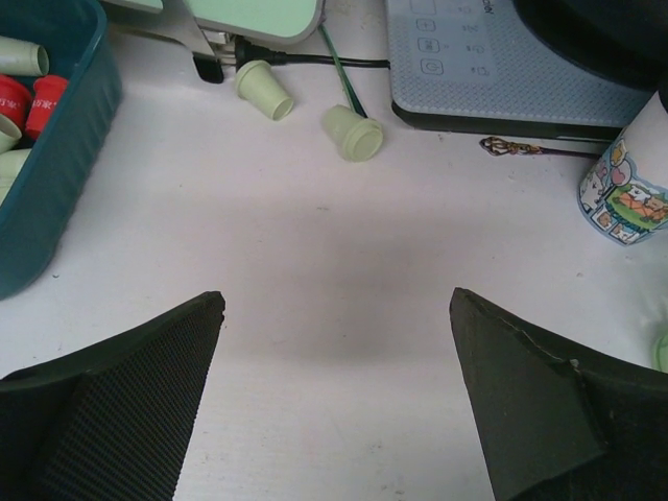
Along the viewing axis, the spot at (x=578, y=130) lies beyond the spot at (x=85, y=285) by 2 inches.
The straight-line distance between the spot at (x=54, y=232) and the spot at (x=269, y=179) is 6 inches.
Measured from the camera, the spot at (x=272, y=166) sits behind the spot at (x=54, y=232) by 2 inches.
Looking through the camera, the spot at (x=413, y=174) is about 13 inches away.
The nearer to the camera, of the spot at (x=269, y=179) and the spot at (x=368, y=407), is the spot at (x=368, y=407).
